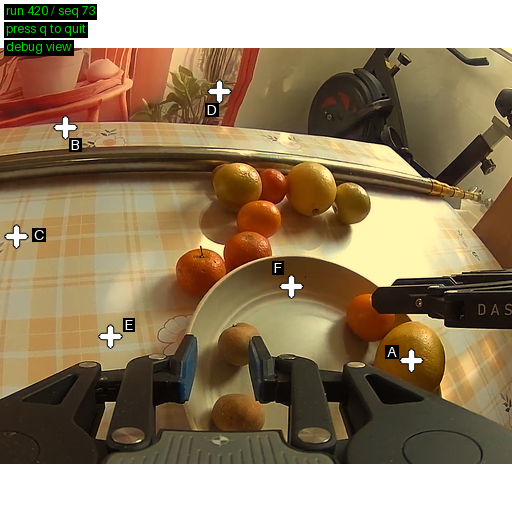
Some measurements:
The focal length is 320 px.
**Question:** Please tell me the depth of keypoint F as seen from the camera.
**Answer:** Around 9.7in.

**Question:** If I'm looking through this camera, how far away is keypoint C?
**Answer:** It's roughly 8.1in from the lens.

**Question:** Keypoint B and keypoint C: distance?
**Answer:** It comes to 8.6in.

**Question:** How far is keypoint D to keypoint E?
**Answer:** I'd say 35.1in.

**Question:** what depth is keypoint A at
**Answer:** Looks like 7.2in.

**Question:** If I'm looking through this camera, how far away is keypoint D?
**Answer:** Roughly 34.5in.

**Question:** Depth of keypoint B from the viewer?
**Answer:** That's 13.6in.

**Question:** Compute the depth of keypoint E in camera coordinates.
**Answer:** Close to 7.2in.

